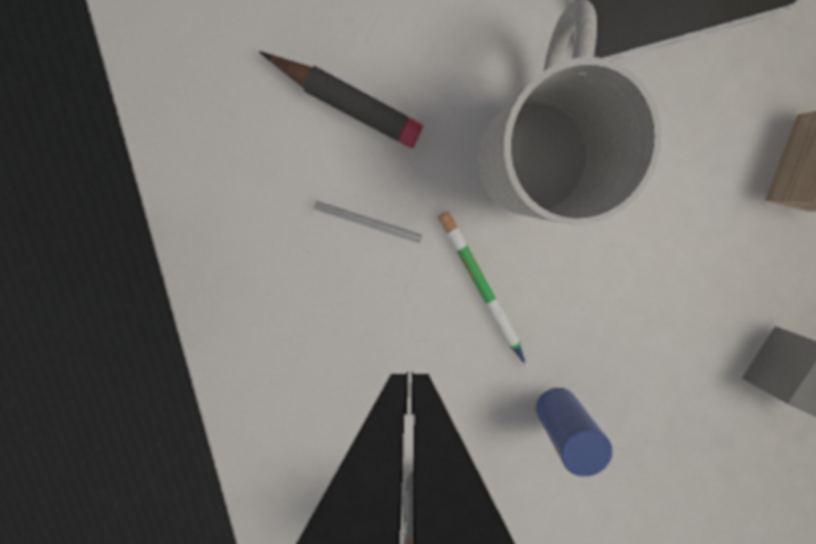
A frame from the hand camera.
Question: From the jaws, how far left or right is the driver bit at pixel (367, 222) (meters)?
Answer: 0.029 to the left

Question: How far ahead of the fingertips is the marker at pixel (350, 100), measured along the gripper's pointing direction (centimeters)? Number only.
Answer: 17.4

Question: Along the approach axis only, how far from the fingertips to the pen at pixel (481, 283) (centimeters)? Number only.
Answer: 17.8

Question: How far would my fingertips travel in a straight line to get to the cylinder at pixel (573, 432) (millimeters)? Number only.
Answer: 180

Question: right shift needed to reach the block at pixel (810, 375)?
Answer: Yes.

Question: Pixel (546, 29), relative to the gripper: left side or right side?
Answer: right

